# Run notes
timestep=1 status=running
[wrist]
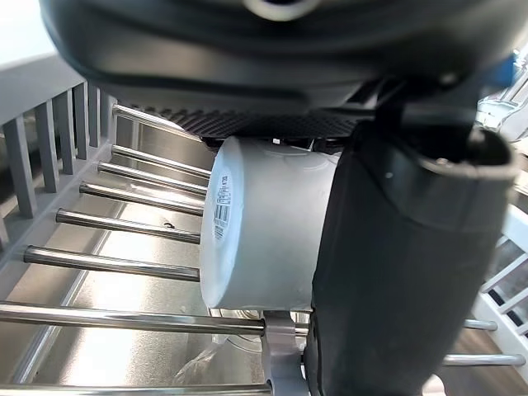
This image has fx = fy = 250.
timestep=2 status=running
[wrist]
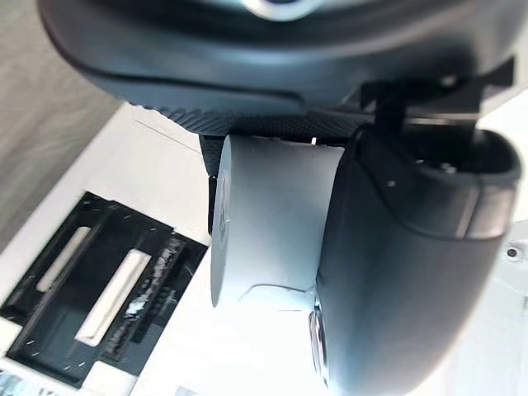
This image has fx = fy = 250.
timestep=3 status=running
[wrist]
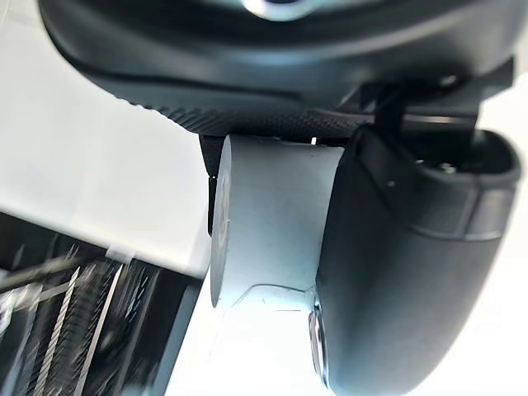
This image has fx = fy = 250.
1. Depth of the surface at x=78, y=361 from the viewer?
About 22.3 in.
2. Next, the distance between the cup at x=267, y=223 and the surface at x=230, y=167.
About 0.9 in.
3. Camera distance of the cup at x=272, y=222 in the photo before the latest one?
About 3.0 in.
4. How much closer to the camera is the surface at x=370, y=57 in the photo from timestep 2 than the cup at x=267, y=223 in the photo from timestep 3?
1.3 in.
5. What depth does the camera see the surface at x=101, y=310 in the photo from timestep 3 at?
About 22.3 in.
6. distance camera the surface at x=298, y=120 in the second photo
About 3.1 in.
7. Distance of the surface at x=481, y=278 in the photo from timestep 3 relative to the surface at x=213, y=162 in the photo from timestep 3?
About 4.3 in.
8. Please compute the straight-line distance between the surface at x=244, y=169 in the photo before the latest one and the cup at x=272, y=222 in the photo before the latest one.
About 0.8 in.
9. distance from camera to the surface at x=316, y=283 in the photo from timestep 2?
About 3.0 in.
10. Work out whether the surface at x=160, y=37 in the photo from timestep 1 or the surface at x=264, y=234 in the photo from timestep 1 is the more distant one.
The surface at x=264, y=234 in the photo from timestep 1.
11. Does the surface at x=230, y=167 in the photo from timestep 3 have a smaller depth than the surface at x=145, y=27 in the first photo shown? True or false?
False.
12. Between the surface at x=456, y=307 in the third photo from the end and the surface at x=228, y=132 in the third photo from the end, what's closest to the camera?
The surface at x=456, y=307 in the third photo from the end.
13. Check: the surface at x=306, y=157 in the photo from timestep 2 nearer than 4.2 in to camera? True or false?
True.
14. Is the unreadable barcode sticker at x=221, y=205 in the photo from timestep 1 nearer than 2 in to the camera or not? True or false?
False.
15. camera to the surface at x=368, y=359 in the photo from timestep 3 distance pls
About 2.3 in.
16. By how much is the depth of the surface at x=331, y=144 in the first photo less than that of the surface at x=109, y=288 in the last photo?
18.9 in.
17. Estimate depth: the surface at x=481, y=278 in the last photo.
About 1.8 in.
